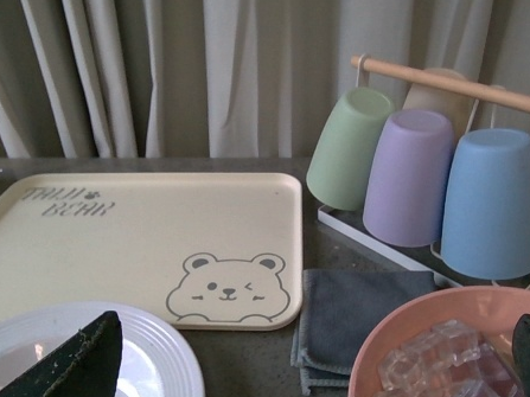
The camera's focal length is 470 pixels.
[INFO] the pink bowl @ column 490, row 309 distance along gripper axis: 16.1 cm
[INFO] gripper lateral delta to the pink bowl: 12.9 cm right
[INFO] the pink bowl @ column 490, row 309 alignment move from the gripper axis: 12.9 cm right, 13.4 cm down
